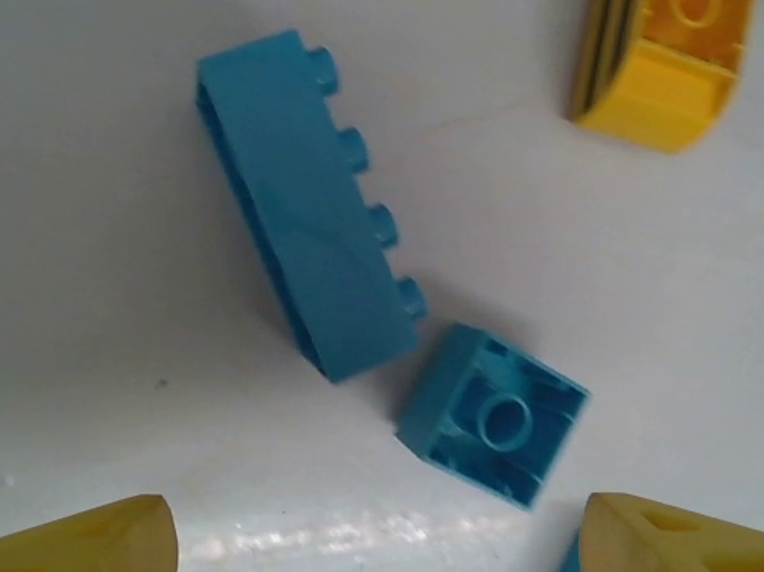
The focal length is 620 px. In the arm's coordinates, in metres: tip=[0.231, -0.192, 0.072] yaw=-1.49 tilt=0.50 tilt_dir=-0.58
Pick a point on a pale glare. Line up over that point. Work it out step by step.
Pale glare: pixel (321, 535)
Where the gripper would land: (302, 432)
Gap right in the image ≈ 0.004 m
Gap up in the image ≈ -0.026 m
Image right, in the arm's axes = (cos(yaw), sin(yaw)) = (cos(-1.49), sin(-1.49)) = (0.081, -0.997)
Image up, in the arm's axes = (-sin(yaw), cos(yaw)) = (0.997, 0.081)
Move = gap right * image right + gap up * image up = 0.004 * (0.081, -0.997) + (-0.026) * (0.997, 0.081) = (-0.026, -0.006) m
Goal = tip + move = (0.231, -0.192) + (-0.026, -0.006) = (0.205, -0.198) m
Distance to move = sqrt((-0.026)^2 + (-0.006)^2) = 0.027 m
Lined up already (within 0.02 m)? 0.027 >= 0.02, so no
